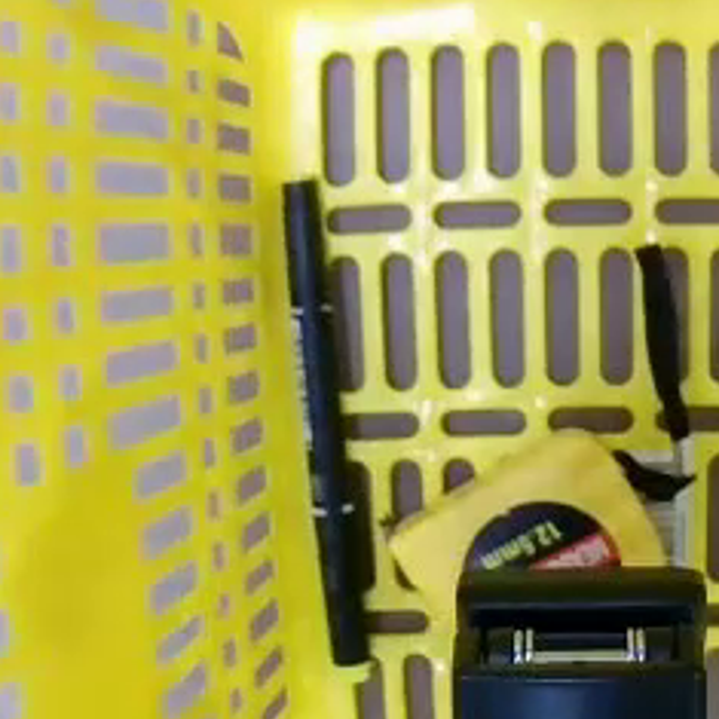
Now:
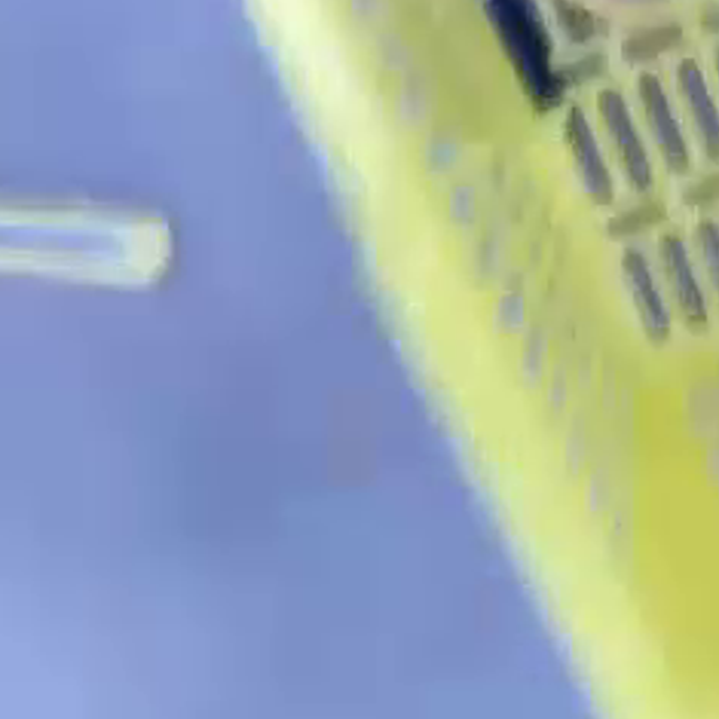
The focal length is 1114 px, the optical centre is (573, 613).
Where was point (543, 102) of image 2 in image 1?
[345, 655]
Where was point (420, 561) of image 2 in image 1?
out of view
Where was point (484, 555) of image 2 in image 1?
out of view
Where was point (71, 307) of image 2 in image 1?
out of view
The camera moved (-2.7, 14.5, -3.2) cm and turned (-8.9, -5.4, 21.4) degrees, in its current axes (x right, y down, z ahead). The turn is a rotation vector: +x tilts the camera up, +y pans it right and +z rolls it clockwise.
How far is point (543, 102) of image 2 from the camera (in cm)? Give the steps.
In image 1: (345, 655)
Lens distortion: too large to triangulate
Depth ≈ 33.3 cm
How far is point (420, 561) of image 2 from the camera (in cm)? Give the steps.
In image 1: out of view, so can't triangulate
Depth ≈ 41.3 cm
